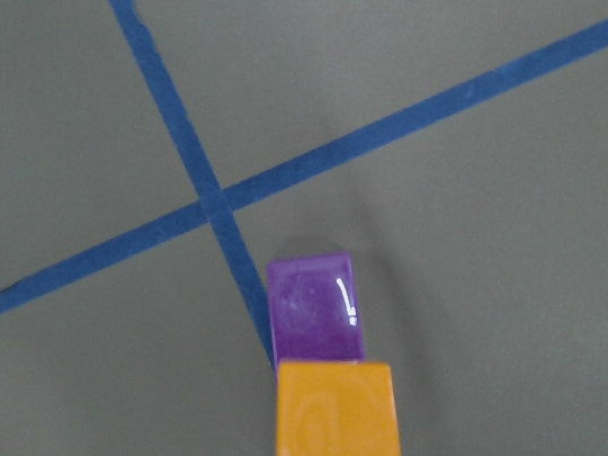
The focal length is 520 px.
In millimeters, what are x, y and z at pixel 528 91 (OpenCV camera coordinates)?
(87, -53, 203)

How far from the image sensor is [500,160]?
20.4 cm

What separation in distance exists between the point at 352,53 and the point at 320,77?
0.052 ft

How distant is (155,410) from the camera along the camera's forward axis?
21.5cm

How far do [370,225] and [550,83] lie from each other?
88 mm

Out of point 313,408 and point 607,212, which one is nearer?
point 313,408

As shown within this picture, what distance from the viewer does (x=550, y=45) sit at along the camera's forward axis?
202 millimetres

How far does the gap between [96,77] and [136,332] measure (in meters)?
0.11

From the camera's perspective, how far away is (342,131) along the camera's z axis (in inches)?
8.13

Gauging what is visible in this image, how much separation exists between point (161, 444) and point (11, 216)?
11.3cm

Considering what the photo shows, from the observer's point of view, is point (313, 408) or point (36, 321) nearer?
point (313, 408)

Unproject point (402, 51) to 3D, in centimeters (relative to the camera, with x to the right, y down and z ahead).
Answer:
(3.9, -6.9, 20.4)

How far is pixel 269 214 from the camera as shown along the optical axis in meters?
0.21

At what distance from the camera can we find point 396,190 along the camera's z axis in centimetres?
20.7

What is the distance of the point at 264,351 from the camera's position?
21.1 centimetres

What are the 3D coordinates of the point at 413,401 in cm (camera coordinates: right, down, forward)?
(4.4, 6.9, 20.9)

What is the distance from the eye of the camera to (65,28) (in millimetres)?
210

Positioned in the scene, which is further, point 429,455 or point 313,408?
point 429,455

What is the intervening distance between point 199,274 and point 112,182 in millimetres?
52

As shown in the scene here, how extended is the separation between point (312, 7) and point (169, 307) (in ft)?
0.44

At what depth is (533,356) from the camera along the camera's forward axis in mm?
207
